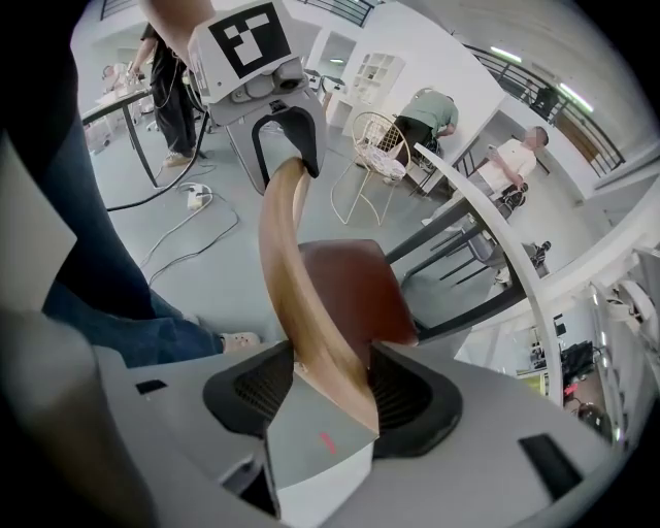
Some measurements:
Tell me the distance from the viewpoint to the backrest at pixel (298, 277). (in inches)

Somewhere near 4 in.

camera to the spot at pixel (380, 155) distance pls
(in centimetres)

About 103 cm.

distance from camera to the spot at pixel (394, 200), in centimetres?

The camera is 169 cm from the spot at pixel (394, 200).

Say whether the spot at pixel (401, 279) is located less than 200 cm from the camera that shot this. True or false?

true

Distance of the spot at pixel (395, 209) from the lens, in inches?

Approximately 62 in.

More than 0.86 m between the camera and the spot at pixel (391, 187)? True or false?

true

